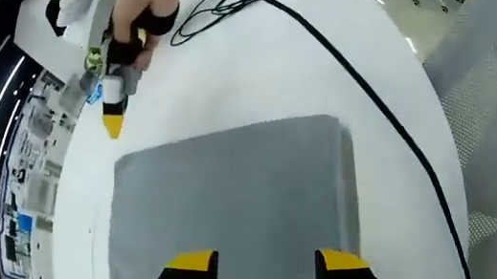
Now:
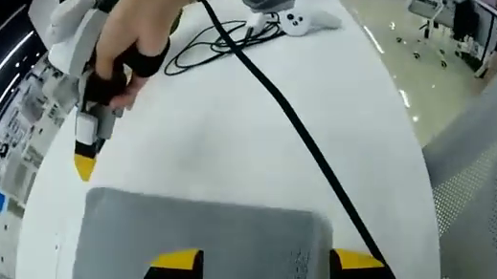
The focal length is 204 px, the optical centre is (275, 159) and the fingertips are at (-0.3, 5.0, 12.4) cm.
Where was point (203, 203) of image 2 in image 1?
[228, 131]
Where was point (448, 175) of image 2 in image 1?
[450, 83]
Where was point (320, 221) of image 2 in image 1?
[340, 127]
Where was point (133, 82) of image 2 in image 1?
[149, 41]
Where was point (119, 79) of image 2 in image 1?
[135, 43]
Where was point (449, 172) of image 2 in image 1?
[450, 80]
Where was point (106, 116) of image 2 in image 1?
[129, 74]
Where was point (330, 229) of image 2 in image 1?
[350, 136]
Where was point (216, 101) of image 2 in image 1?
[226, 53]
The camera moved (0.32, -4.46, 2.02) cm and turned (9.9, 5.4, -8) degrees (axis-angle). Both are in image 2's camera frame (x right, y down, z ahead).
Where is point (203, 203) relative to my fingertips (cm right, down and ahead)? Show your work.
Match in image 1: (228, 131)
Lens distortion: too large to triangulate
Depth by eye ~ 20.2 cm
Right of the camera ~ -7.6 cm
Down from the camera ~ 4.6 cm
Offset = (right, down, depth) - fingertips = (-7.6, 4.6, 20.2) - (-0.3, 5.0, 12.4) = (-7.3, -0.4, 7.8) cm
Is that point where the fingertips would close? no
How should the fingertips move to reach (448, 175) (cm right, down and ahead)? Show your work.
Match in image 1: (450, 83)
Lens distortion: too large to triangulate
Depth by eye ~ 16.0 cm
Right of the camera ~ 18.8 cm
Down from the camera ~ 1.7 cm
Offset = (right, down, depth) - fingertips = (18.8, 1.7, 16.0) - (-0.3, 5.0, 12.4) = (19.1, -3.3, 3.6) cm
Is that point where the fingertips would close? no
